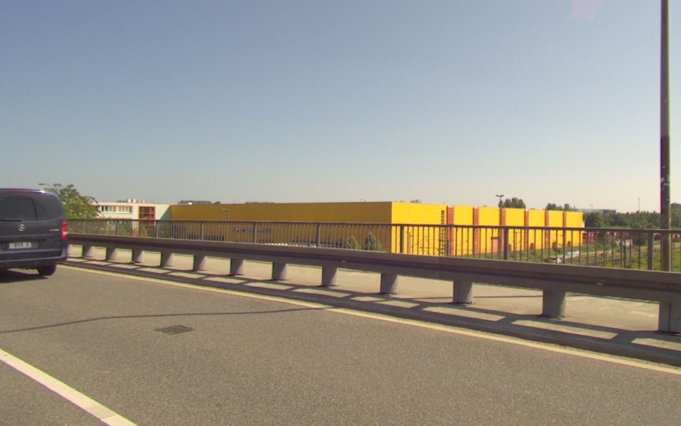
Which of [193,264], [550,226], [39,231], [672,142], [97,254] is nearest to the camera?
[672,142]

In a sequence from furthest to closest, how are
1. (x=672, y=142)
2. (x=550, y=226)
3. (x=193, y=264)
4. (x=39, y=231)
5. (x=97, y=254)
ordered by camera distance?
(x=193, y=264), (x=97, y=254), (x=39, y=231), (x=550, y=226), (x=672, y=142)

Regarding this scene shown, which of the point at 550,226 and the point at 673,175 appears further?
the point at 550,226

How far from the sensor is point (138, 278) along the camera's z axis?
11.5m

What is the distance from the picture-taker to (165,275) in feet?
37.6

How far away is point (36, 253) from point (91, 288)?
1.10 m

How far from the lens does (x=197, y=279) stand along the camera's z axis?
10.6 meters

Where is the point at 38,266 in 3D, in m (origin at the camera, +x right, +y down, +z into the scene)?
(-5.26, 0.91, 9.96)

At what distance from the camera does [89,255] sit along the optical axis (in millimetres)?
10686

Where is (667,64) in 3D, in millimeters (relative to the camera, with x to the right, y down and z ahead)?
(5161, -2270, 7900)

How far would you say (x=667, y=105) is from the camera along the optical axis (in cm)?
792

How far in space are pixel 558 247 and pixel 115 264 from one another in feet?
34.2

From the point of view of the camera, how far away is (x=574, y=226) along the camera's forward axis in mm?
8637

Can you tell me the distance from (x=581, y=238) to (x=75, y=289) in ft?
29.3

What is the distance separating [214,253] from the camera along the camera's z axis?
10.8m

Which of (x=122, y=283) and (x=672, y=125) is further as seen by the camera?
(x=122, y=283)

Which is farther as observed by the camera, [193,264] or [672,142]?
[193,264]

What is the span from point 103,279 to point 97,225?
124cm

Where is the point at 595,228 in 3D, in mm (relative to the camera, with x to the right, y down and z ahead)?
(4185, 254, 8423)

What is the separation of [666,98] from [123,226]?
679 inches

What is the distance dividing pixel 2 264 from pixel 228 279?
12.1 feet

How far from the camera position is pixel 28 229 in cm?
987

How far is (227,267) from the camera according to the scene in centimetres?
1270
